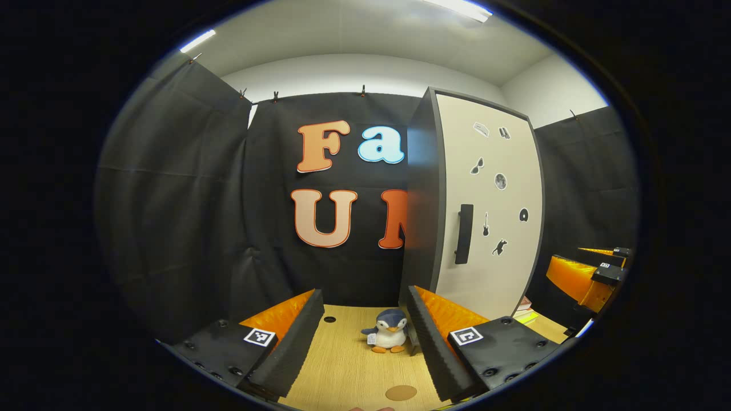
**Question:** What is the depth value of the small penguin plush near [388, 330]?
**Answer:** 18.5 in

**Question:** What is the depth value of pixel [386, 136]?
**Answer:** 36.3 in

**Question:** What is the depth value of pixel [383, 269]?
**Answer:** 34.0 in

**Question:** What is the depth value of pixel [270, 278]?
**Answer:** 33.9 in

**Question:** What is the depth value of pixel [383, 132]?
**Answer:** 36.4 in

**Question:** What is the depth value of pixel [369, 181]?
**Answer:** 35.1 in

